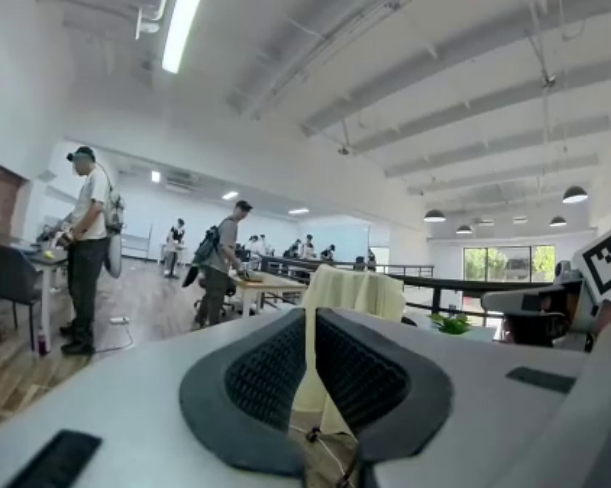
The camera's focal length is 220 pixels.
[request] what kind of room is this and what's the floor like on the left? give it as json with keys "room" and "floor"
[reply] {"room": "large open indoor workspace", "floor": "wood-look planks"}
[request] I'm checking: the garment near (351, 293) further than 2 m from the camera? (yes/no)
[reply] No
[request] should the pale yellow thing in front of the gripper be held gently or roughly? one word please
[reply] gently
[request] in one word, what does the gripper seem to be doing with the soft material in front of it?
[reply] grasping
